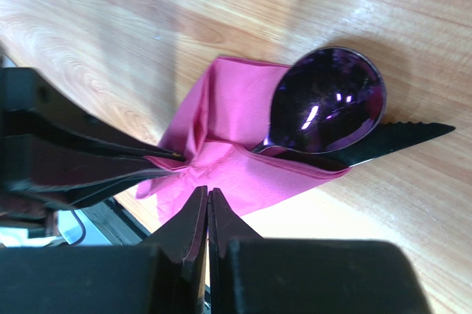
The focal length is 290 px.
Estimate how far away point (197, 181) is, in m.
0.205
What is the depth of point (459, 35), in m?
0.085
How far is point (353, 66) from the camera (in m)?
0.102
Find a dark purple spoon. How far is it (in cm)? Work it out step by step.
Pixel: (329, 96)
Edge pixels: (272, 99), (385, 101)
Size in pixels = √((385 − 272)² + (101 − 99)²) = 113 px
Actual size ≈ 4.4 cm
Depth = focal length × actual size / size in pixels = 290 × 4.4 / 113 = 11.3 cm
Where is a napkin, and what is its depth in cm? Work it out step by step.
Pixel: (218, 127)
Edge pixels: (198, 79), (254, 210)
Size in pixels = √((254 − 198)² + (210 − 79)²) = 142 px
Actual size ≈ 8.6 cm
Depth = focal length × actual size / size in pixels = 290 × 8.6 / 142 = 17.6 cm
